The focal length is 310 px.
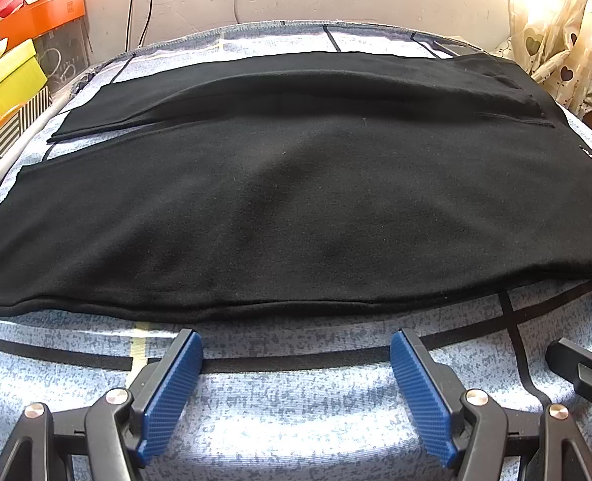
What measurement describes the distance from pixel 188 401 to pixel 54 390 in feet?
0.227

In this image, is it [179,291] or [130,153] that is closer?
[179,291]

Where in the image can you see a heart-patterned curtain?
(573, 18)

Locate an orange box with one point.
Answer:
(41, 13)

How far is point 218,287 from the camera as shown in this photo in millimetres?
127

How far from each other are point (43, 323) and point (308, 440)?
137 millimetres

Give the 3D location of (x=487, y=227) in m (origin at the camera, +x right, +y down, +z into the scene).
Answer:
(0.103, -0.008, 0.146)

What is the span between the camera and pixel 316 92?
242mm

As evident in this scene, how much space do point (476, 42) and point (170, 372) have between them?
948 mm

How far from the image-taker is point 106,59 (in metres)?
0.559

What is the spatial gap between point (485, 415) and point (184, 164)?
0.200m

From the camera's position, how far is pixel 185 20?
54.2cm

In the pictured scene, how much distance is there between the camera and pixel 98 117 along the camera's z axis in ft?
0.834

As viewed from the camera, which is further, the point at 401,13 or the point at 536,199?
the point at 401,13

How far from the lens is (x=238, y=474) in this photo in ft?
0.268

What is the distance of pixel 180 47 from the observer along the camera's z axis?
16.33 inches

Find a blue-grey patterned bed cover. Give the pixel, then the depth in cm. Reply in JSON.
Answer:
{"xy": [290, 434], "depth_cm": 9.2}

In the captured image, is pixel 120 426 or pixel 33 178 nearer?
pixel 120 426

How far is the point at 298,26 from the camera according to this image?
416mm

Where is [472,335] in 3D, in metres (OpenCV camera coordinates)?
(0.077, 0.040, 0.115)
